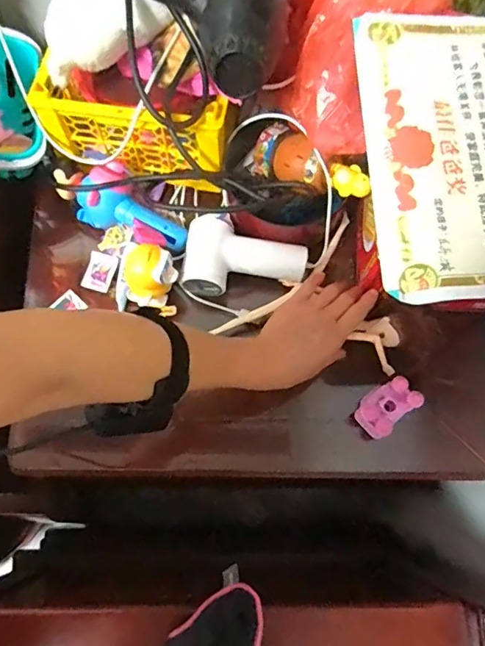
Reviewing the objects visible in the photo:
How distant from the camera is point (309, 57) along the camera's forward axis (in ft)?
1.77

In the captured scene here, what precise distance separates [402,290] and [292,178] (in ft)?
0.73

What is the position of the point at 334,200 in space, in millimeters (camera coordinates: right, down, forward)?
(110, -143, 584)

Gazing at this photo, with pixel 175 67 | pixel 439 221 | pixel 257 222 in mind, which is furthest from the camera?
pixel 257 222

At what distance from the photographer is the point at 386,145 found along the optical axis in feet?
1.51

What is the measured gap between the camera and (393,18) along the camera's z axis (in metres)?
0.50

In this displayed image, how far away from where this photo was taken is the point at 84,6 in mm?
525

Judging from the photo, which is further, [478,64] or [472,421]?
[472,421]

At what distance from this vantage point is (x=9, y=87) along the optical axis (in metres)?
0.67

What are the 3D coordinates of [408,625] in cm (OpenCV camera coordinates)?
(17.4, 31.6, 45.4)

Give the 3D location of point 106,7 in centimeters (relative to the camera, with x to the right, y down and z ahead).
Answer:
(-14.1, -31.9, 52.2)

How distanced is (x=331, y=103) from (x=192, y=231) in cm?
20.4

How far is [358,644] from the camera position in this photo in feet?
1.49

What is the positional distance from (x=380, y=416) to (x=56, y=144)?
51.4 cm

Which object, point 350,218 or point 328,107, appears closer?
point 328,107

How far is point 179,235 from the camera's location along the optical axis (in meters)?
0.60

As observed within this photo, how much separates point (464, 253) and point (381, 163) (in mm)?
112

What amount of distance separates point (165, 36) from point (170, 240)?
21.4cm

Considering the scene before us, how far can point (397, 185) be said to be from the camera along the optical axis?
1.468ft

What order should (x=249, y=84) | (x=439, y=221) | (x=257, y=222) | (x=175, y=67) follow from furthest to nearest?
(x=257, y=222), (x=175, y=67), (x=249, y=84), (x=439, y=221)

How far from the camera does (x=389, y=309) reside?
0.56 m

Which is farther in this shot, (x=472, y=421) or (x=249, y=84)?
(x=472, y=421)

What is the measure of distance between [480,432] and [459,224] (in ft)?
0.85
